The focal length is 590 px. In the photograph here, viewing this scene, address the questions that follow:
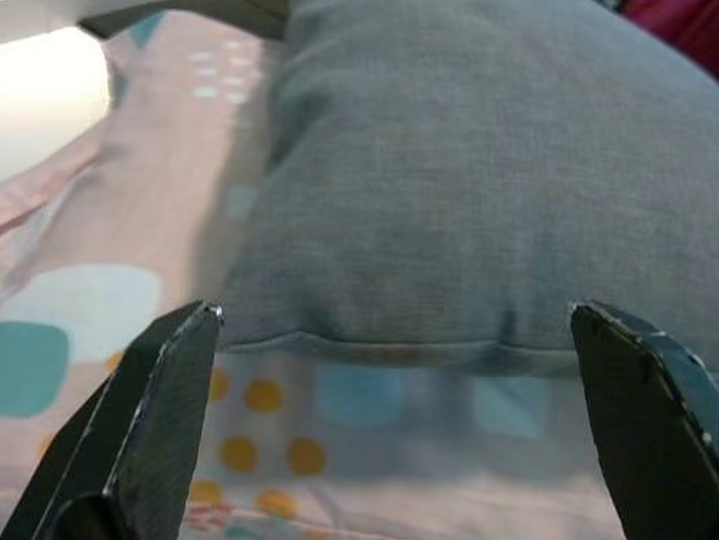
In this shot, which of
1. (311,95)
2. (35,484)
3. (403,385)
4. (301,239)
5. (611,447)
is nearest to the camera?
(35,484)

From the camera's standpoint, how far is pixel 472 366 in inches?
6.93

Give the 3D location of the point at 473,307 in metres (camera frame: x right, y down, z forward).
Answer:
(0.030, 0.010, 0.160)

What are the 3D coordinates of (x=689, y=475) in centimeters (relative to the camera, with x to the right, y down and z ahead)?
(4.1, 2.5, 7.4)

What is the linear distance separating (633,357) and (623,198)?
10.0 centimetres

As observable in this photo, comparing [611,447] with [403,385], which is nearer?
[611,447]

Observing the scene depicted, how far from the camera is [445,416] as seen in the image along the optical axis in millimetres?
257

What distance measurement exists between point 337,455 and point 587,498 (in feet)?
0.357

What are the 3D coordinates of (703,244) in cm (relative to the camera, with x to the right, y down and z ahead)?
(10.3, -0.8, 17.9)

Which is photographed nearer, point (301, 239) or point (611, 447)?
point (611, 447)

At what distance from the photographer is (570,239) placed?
0.165m

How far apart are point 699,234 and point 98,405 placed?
0.566 feet

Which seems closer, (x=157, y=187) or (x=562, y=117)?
(x=562, y=117)

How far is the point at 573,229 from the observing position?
166mm

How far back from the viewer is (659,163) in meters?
0.187

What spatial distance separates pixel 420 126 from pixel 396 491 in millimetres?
149

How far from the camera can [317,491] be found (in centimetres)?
23.9

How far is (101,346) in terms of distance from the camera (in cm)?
24.1

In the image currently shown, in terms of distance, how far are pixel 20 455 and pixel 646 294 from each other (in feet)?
0.745

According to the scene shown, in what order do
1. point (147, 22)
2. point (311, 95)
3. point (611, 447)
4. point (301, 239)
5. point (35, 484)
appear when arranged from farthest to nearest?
1. point (147, 22)
2. point (311, 95)
3. point (301, 239)
4. point (611, 447)
5. point (35, 484)

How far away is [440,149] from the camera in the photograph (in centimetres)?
17.4

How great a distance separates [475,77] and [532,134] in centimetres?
3.3

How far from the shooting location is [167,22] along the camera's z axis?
0.434 m
